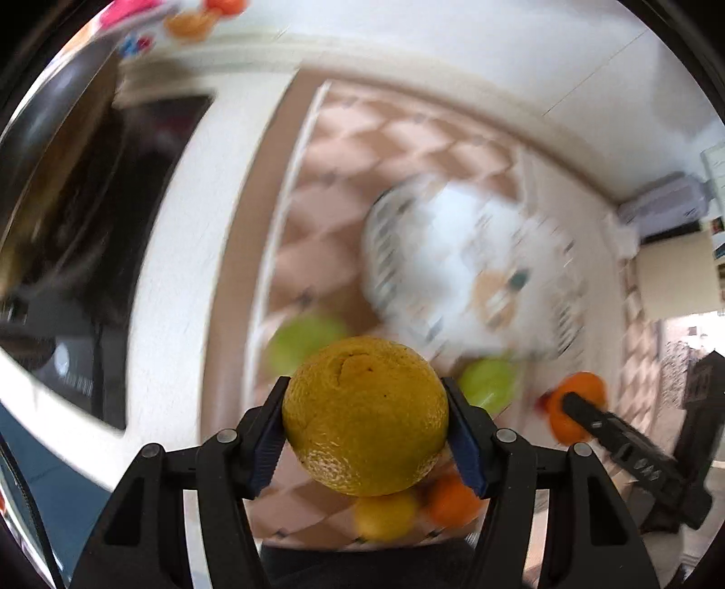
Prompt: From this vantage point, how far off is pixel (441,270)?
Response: 244mm

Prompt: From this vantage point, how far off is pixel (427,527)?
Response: 222mm

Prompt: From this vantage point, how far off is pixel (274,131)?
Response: 236mm

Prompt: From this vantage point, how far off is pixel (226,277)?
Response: 215mm

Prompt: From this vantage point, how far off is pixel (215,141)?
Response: 224mm

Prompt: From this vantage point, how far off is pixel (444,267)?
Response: 245mm

